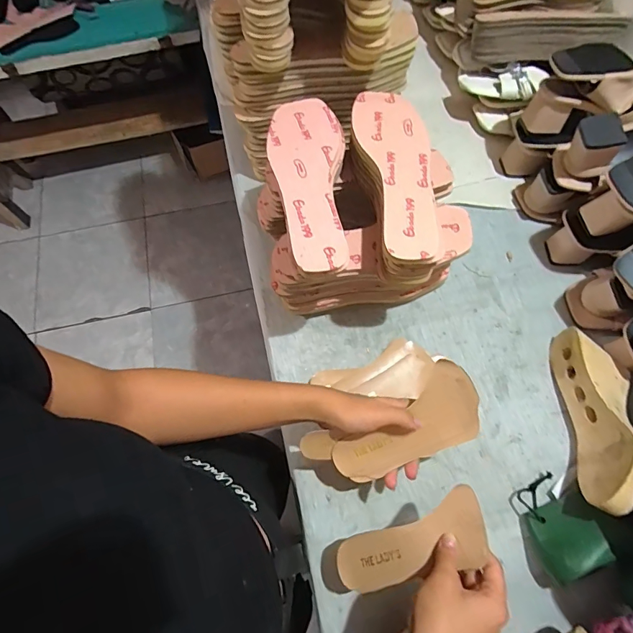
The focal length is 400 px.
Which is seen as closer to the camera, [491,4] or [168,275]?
[491,4]

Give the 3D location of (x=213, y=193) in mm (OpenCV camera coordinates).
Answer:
(-419, -500, 1626)

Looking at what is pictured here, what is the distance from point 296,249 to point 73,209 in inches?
63.81

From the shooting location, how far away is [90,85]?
1685 mm

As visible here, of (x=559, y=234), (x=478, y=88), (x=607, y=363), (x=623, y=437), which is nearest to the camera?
(x=623, y=437)

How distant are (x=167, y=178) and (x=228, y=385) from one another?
153.5 cm

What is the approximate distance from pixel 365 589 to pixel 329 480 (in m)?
0.13

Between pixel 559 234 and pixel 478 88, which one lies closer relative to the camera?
pixel 559 234

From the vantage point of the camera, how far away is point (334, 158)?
0.46 metres

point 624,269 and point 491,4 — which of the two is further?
point 491,4

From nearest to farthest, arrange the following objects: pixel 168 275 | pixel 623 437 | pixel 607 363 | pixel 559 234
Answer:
1. pixel 623 437
2. pixel 607 363
3. pixel 559 234
4. pixel 168 275

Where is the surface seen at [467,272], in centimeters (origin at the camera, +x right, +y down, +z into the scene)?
(23.2, -6.8, 61.5)

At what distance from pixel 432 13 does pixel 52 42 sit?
98.4cm

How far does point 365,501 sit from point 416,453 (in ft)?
0.36

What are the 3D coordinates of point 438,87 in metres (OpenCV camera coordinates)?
(0.235, -0.442, 0.773)

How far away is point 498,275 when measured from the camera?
2.017ft

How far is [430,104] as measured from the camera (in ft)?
2.48

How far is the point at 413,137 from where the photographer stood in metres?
0.47

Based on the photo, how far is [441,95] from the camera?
2.508ft

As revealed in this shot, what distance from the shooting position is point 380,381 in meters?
0.53

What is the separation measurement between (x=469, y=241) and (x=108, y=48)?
45.46 inches

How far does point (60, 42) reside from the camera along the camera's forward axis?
1.07 m

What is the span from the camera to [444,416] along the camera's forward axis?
421 mm
